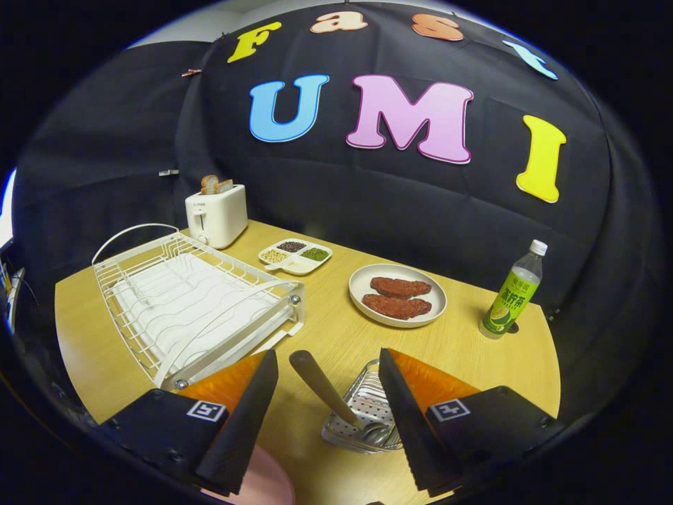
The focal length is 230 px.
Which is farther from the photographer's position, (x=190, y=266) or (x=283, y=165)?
(x=283, y=165)

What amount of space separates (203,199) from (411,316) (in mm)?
534

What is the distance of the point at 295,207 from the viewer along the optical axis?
713 millimetres

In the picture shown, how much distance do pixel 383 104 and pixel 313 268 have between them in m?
0.532

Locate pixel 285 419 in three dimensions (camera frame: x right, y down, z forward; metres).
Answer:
(-0.054, 0.203, 0.178)

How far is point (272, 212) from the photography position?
754 mm

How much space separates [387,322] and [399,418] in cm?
26.4

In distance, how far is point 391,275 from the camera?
1.586 ft

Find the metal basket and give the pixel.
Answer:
(363, 414)

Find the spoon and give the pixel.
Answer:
(322, 386)

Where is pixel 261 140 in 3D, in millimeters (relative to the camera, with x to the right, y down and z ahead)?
(-249, -437, 662)

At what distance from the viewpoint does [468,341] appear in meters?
0.316

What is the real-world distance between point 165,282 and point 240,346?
28.2cm

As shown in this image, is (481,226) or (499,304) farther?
(481,226)

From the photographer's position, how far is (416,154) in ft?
1.707

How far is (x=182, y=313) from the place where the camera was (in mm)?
312

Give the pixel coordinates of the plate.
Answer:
(261, 484)

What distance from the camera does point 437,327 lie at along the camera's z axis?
1.162 ft

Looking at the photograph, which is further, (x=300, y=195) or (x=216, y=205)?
(x=300, y=195)

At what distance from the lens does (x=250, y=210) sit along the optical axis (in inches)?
31.11

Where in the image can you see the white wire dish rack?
(195, 308)
